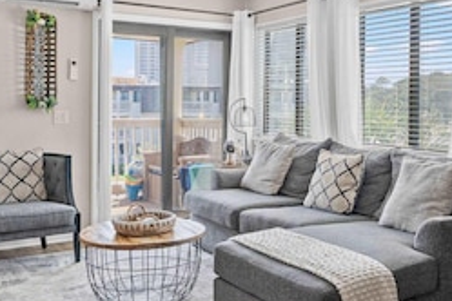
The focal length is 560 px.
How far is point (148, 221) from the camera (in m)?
3.330
